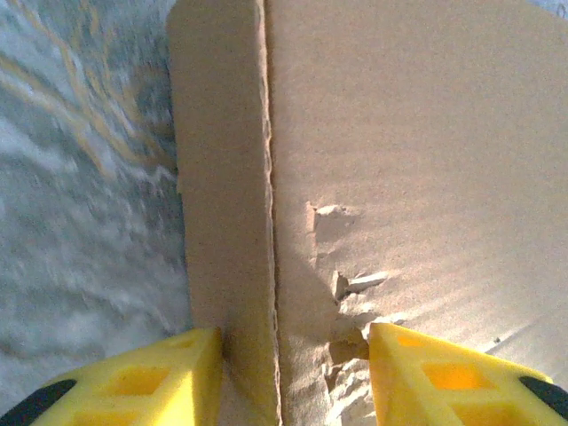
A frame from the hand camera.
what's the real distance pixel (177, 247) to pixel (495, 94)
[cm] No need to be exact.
Estimated: 13 centimetres.

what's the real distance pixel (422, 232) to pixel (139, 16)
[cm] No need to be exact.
Estimated: 11 centimetres.

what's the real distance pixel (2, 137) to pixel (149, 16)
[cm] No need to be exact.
Estimated: 5 centimetres.

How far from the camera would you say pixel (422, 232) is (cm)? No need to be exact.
Somewhere near 11 centimetres.

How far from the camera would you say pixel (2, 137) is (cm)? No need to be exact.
That's 9 centimetres.

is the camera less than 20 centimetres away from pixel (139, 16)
Yes.

